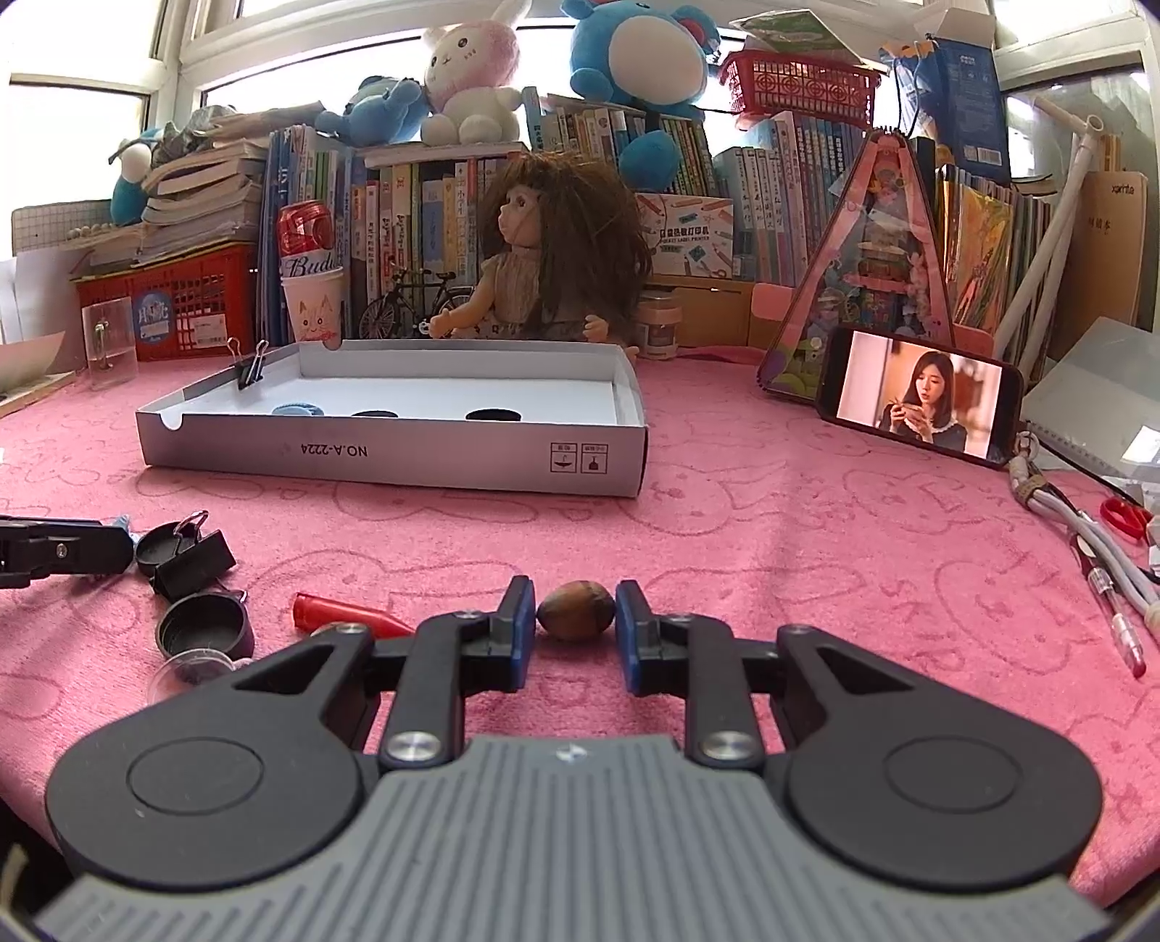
To fix the centring error on the phone, should the camera be rotated left or right? right
To stop the phone from being pushed sideways into the doll, which side of the phone should a stopper go on, left or right, as the camera sees it? left
To guide a person at the camera from the black binder clip to the brown nut at pixel (x=577, y=611), do I say go right or left? right
If you edit the photo so the black binder clip and the brown nut at pixel (x=577, y=611) trade places, would the brown nut at pixel (x=577, y=611) then be on the right or left of the black binder clip? left
A time-of-flight sensor at the camera times light round trips. Which gives the longer round trip: the doll or the black binder clip? the doll
If the true camera distance of the phone were mistakenly recorded as the distance of the brown nut at pixel (x=577, y=611), would the recorded value for the brown nut at pixel (x=577, y=611) be too low or too high? too high
